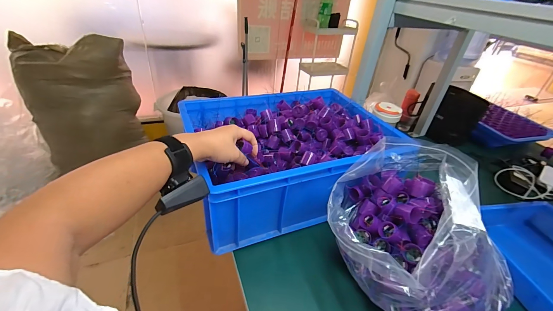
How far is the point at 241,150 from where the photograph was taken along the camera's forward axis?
0.451 meters

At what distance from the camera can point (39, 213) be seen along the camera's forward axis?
8.34 inches

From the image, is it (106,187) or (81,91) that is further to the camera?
(81,91)

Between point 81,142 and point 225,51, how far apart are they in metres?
1.294

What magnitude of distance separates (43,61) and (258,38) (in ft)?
4.426

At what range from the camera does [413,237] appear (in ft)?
1.444

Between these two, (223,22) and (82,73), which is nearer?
(82,73)

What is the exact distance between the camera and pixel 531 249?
56.7 centimetres

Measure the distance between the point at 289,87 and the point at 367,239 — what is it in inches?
75.86

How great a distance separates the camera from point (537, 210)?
62.6 cm

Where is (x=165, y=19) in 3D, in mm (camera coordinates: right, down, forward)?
(-798, -980, 1833)

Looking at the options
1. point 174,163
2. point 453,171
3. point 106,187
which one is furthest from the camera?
point 453,171

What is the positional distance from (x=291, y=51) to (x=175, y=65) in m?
0.937

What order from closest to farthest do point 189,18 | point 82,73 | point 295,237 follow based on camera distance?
point 295,237
point 82,73
point 189,18

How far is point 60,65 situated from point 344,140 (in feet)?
5.011

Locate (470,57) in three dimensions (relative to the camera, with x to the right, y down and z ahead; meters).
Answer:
(1.403, -0.709, 1.834)

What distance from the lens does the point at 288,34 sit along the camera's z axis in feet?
6.940

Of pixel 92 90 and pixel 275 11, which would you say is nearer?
pixel 92 90

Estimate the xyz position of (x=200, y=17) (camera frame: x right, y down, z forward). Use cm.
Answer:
(-60.1, -108.7, 200.4)

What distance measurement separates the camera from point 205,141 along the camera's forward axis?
0.390 meters

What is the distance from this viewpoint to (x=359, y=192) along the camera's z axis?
509 mm

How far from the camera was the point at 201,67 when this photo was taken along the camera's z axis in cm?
213.9

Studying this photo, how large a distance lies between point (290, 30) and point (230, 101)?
1.663 metres
